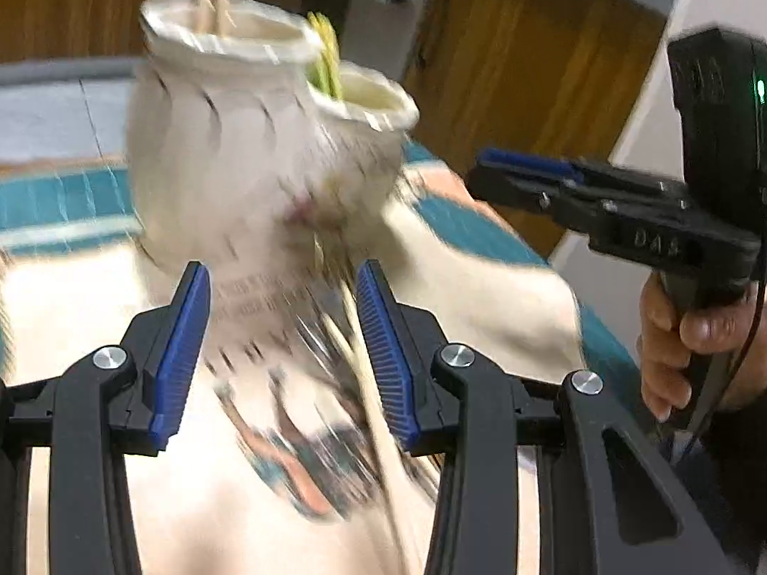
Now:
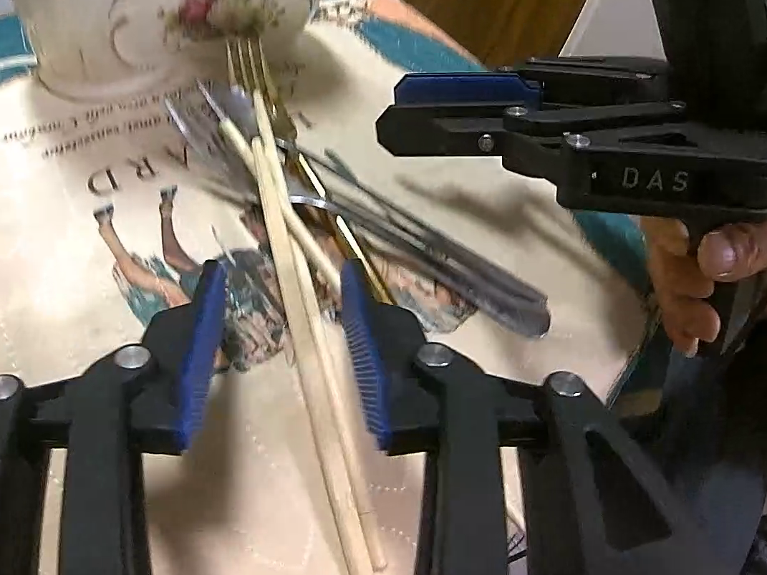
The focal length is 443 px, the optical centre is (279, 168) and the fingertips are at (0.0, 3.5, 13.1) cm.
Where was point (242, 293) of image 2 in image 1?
[343, 461]
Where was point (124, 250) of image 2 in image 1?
[246, 426]
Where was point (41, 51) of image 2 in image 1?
[146, 224]
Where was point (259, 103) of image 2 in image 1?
[347, 294]
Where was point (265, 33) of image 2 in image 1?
[348, 226]
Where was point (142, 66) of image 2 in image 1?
[246, 256]
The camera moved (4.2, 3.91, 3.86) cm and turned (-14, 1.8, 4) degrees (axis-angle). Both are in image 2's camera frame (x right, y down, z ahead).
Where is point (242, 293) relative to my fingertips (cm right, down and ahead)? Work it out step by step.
In image 1: (343, 461)
Lens distortion: too large to triangulate
Depth by eye ≈ 14.7 cm
Right of the camera ≈ -1.3 cm
Down from the camera ≈ 4.3 cm
From the fingertips = (right, down, depth) - fingertips = (-1.3, 4.3, 14.7) - (0.0, 3.5, 13.1) = (-1.3, 0.8, 1.6) cm
Would the fingertips close on that exact spot? maybe
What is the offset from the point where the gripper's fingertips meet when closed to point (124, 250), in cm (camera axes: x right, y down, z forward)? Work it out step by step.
In image 1: (246, 426)
Lens distortion: large, but it mostly cancels out here
Corrected for the turn = (246, 426) rotated by (14, -1.8, -4) degrees = (249, 299)
Shift in x = 249 - 124 = 125 px
Pixels from centre = 249 - 279 = -30 px
Depth = (focal length · move right - pixels from centre · move ahead) / shift = (443 · 4.2 - (-30) · 3.86) / 125 = (1860.6 - (-115.8)) / 125 = 1976.4 / 125 = 15.8 cm
Right of the camera ≈ -5.9 cm
Down from the camera ≈ 3.1 cm
From the fingertips = (right, down, depth) - fingertips = (-5.9, 3.1, 15.8) - (0.0, 3.5, 13.1) = (-5.9, -0.4, 2.7) cm
Would the fingertips close on that exact spot? no
